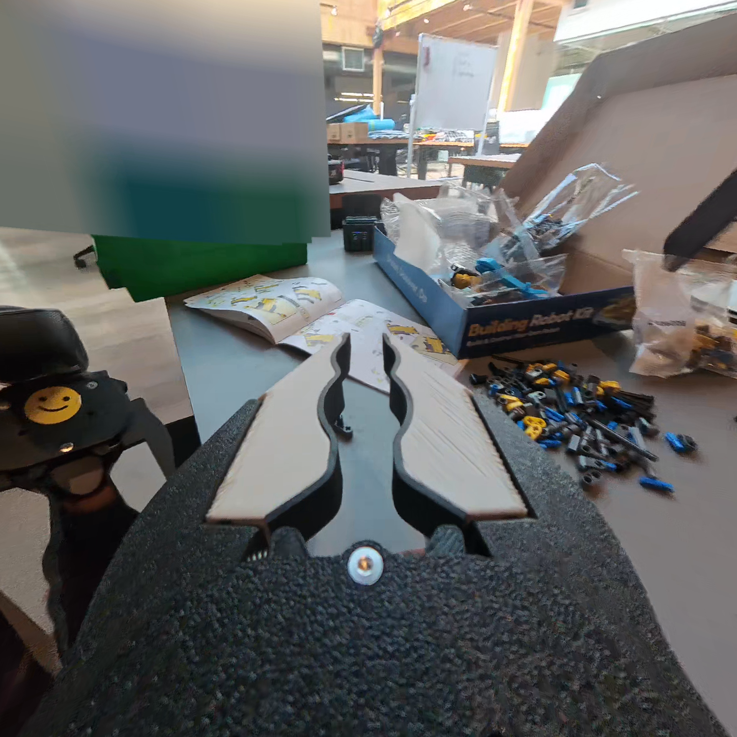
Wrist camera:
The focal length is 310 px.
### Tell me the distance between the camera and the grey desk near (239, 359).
The camera is 31.9 centimeters from the grey desk near (239, 359).

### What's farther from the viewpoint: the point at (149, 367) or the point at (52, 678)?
Looks like the point at (149, 367).

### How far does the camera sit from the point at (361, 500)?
It's roughly 19.6 centimeters from the lens.

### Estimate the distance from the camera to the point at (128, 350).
Looks like 157.1 centimeters.

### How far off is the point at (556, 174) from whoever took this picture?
The camera is 50.2 centimeters from the point at (556, 174).

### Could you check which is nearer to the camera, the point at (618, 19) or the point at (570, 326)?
The point at (570, 326) sits closer.

